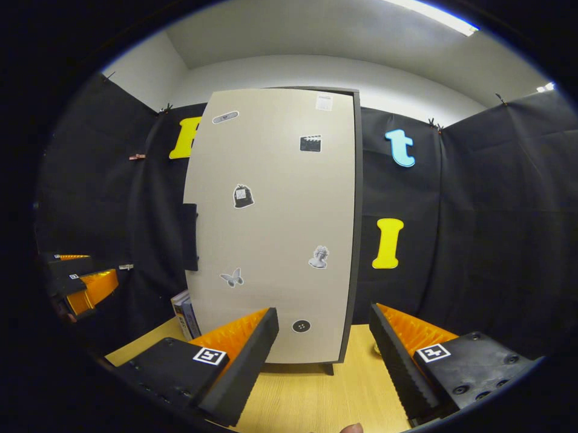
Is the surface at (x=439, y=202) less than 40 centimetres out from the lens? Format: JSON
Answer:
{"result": false}
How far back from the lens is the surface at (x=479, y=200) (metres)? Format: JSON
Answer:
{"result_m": 0.566}
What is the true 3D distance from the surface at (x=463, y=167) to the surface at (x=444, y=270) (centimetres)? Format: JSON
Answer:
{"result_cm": 64.0}
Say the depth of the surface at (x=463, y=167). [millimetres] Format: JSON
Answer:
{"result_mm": 669}
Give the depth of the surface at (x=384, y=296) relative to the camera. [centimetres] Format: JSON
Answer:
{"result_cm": 88.9}
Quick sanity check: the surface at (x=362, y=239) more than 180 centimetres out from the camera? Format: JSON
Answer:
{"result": false}
